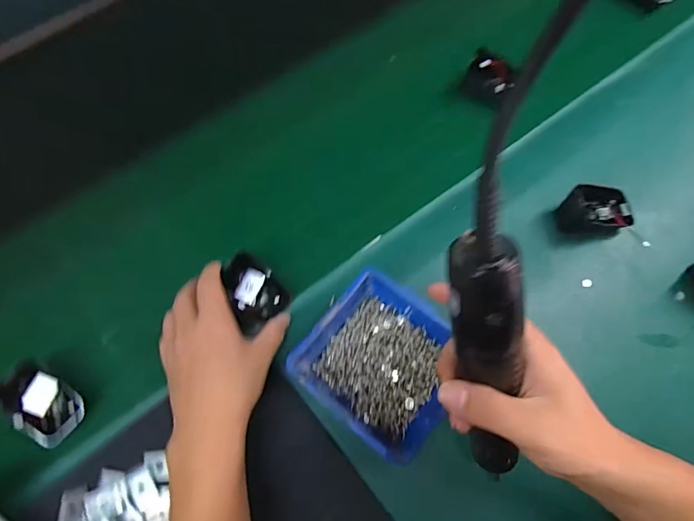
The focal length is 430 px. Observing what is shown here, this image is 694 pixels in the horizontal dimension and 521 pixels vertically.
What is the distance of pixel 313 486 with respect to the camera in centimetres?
37.4

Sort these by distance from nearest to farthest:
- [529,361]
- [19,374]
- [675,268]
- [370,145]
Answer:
[529,361] → [19,374] → [675,268] → [370,145]

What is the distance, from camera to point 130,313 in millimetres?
443

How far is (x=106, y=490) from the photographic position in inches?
14.10

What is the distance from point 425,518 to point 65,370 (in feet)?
1.159

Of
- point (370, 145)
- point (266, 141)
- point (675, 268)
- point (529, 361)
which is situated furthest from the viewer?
point (370, 145)

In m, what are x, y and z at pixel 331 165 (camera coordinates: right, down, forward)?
(-0.025, -0.154, 0.697)

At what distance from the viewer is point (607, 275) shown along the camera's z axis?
1.405 feet

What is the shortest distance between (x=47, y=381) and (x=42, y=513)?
0.110 metres

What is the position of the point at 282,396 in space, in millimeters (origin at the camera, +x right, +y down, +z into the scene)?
(-56, 118, 376)

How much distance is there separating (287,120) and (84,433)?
0.483 meters

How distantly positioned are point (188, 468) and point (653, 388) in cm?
39.3

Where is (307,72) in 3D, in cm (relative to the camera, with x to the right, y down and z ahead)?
(-6.2, -29.5, 67.5)

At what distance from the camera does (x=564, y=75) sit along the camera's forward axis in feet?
1.913

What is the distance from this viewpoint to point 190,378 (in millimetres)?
328

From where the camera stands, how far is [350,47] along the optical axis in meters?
0.695

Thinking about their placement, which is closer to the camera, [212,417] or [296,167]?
[212,417]

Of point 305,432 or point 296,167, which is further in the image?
point 296,167

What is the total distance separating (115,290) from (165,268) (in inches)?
2.96

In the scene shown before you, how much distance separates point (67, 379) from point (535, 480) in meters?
0.433

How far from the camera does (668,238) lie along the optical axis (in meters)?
0.437

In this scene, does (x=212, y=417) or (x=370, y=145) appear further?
(x=370, y=145)

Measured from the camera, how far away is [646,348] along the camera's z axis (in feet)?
1.314
